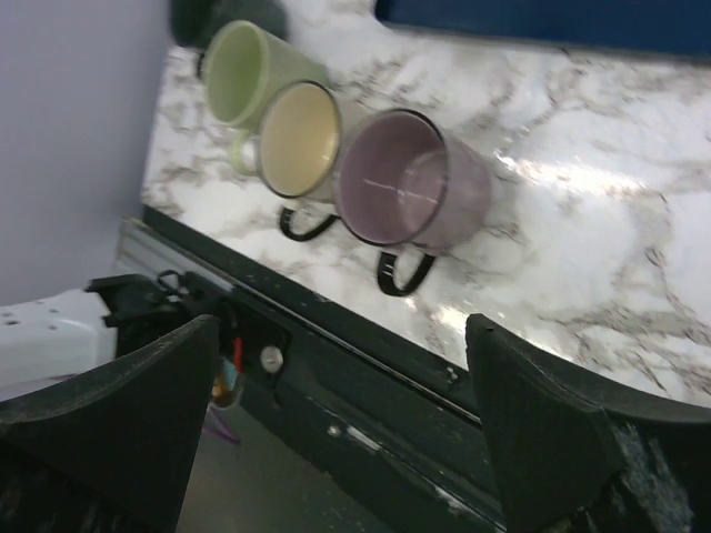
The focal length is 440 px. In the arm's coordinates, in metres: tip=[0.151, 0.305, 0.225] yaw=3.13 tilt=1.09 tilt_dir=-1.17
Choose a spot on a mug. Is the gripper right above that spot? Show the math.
Mug: at (413, 183)
Spot straight below the gripper: (526, 312)
Gap right in the image ~ -0.080 m
Gap up in the image ~ 0.105 m
Image right, in the arm's axes = (cos(yaw), sin(yaw)) = (cos(3.13), sin(3.13)) = (-1.000, 0.012)
Image up, in the arm's axes = (-sin(yaw), cos(yaw)) = (-0.012, -1.000)
Move = gap right * image right + gap up * image up = -0.080 * (-1.000, 0.012) + 0.105 * (-0.012, -1.000) = (0.079, -0.106) m
Goal = tip + move = (0.151, 0.305) + (0.079, -0.106) = (0.230, 0.199) m
Distance to move = sqrt(0.079**2 + (-0.106)**2) = 0.132 m
Lined up (within 0.02 m)? 0.132 >= 0.02, so no
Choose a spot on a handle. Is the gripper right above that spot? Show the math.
Handle: at (386, 263)
Spot straight below the gripper: (526, 312)
Gap right in the image ~ -0.067 m
Gap up in the image ~ 0.035 m
Image right, in the arm's axes = (cos(yaw), sin(yaw)) = (cos(3.13), sin(3.13)) = (-1.000, 0.012)
Image up, in the arm's axes = (-sin(yaw), cos(yaw)) = (-0.012, -1.000)
Move = gap right * image right + gap up * image up = -0.067 * (-1.000, 0.012) + 0.035 * (-0.012, -1.000) = (0.067, -0.036) m
Goal = tip + move = (0.151, 0.305) + (0.067, -0.036) = (0.218, 0.269) m
Distance to move = sqrt(0.067**2 + (-0.036)**2) = 0.076 m
Lined up (within 0.02 m)? 0.076 >= 0.02, so no
